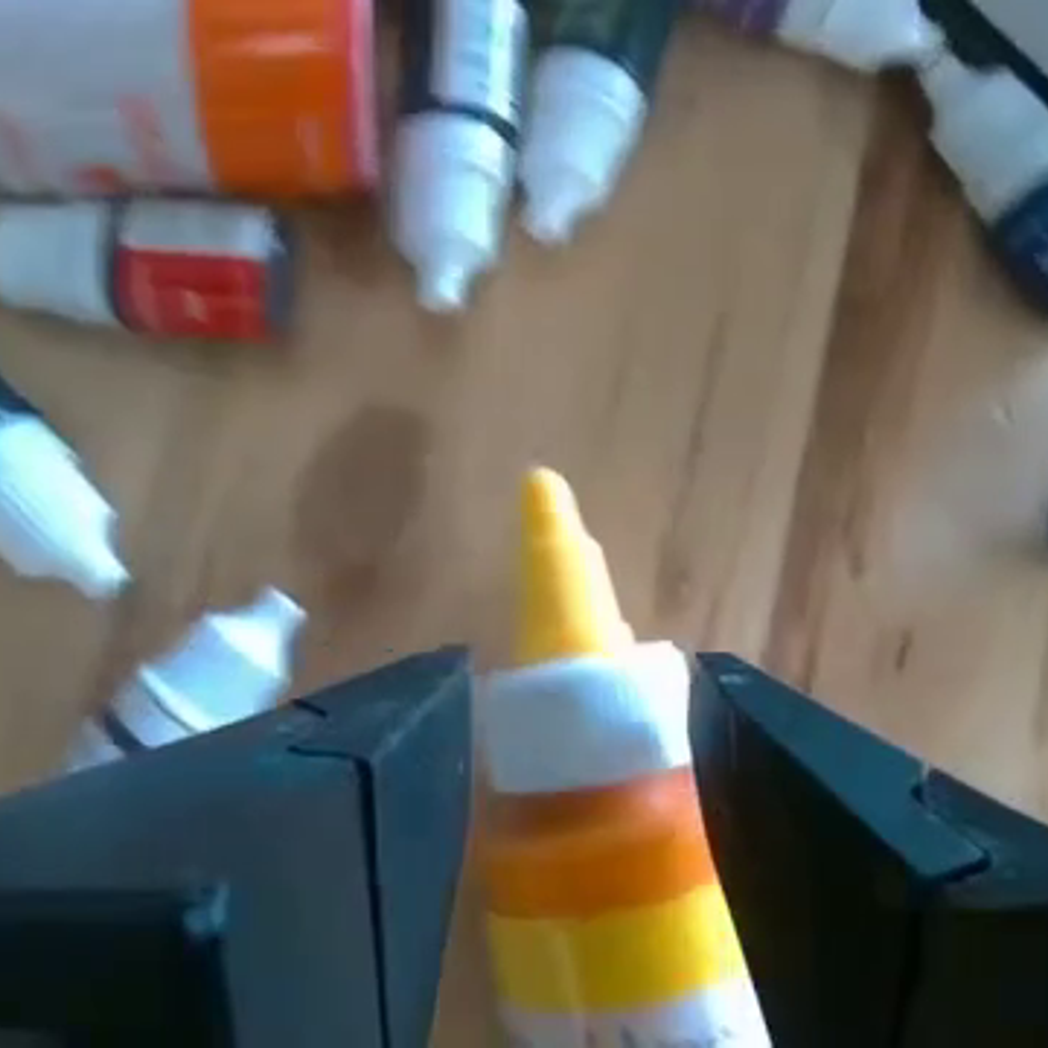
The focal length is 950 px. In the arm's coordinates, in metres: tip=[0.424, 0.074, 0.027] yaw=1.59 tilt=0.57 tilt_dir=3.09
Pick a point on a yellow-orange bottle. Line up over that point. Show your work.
Yellow-orange bottle: pixel (572, 802)
Spot straight below the gripper: (592, 684)
Error right in the picture ≈ -0.002 m
Error up in the picture ≈ -0.014 m
Picture right, in the arm's axes = (cos(yaw), sin(yaw)) = (cos(1.59), sin(1.59)) = (-0.019, 1.000)
Picture up, in the arm's axes = (-sin(yaw), cos(yaw)) = (-1.000, -0.019)
Move = error right · picture right + error up · picture up = -0.002 · (-0.019, 1.000) + (-0.014) · (-1.000, -0.019) = (0.014, -0.002) m
Target = tip + move = (0.424, 0.074) + (0.014, -0.002) = (0.438, 0.072) m
Length of the move = √(0.014² + (-0.002)²) = 0.014 m
Already lined up (within 0.02 m)? 0.014 < 0.02, so yes
